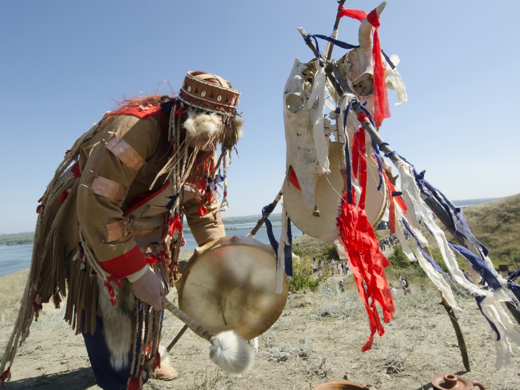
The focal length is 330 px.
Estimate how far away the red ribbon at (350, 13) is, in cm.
161.3
